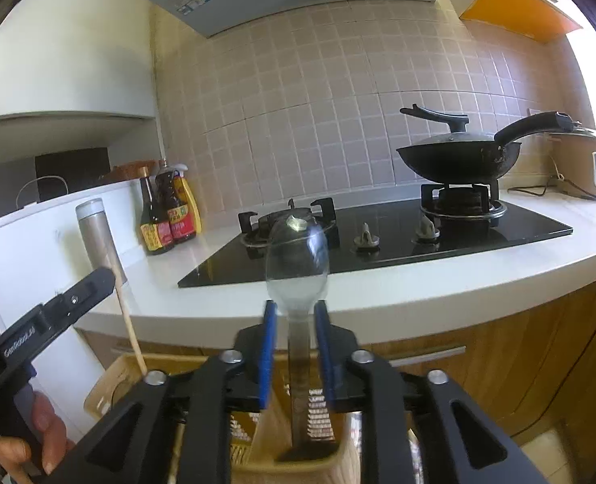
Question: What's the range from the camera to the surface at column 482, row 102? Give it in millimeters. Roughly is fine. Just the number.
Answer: 593

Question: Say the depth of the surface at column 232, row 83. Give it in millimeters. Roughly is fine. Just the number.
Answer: 726

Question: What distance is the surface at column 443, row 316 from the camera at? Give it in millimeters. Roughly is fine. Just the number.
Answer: 224

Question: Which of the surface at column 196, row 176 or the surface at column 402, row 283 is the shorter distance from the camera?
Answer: surface at column 402, row 283

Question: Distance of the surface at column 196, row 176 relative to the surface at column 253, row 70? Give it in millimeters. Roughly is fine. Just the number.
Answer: 444

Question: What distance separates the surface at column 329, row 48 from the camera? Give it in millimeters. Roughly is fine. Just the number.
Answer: 641

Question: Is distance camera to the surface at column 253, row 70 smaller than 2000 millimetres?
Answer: Yes.

